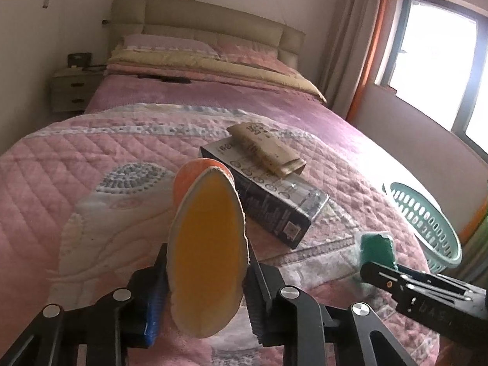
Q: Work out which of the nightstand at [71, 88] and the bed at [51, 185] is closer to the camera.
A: the bed
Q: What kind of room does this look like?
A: It looks like a bedroom.
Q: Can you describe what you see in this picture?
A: My black gripper is holding an orange, rounded object over a bed with a pink quilted cover, where a box and a crumpled brown item lie, with a window and a green basket to the right.
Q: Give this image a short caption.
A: Gripper holding an orange object
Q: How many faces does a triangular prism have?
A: A triangular prism has five faces.
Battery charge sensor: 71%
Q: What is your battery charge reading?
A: 71%
